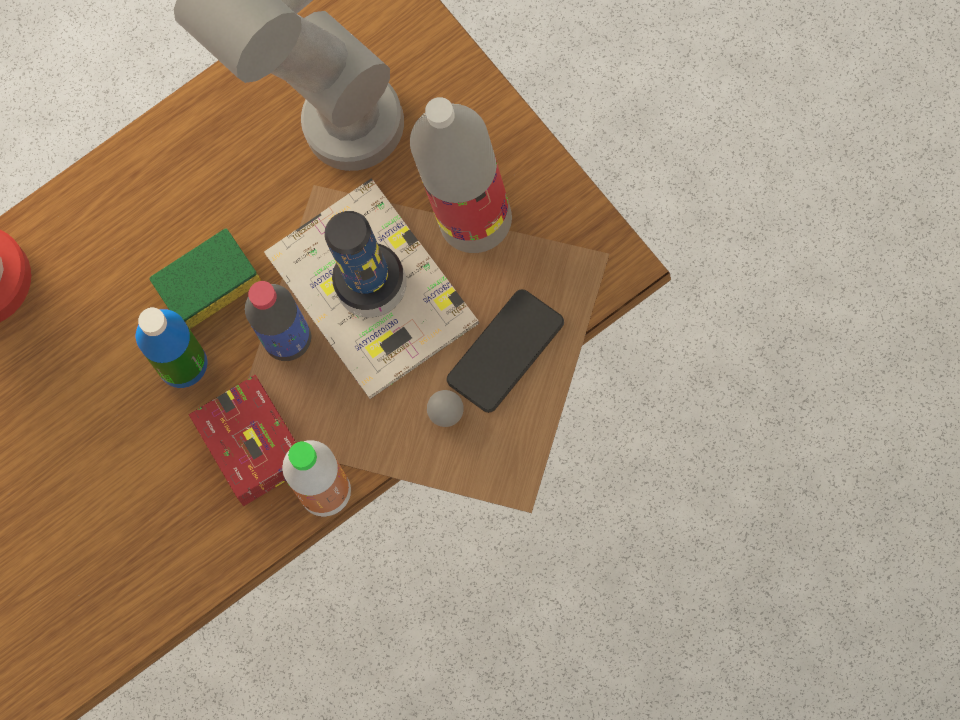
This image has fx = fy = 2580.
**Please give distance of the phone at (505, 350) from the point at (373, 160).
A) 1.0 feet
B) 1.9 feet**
A)

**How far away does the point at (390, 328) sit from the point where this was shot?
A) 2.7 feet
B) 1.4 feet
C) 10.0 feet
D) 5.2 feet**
C)

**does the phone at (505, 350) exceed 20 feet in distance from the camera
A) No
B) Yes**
A)

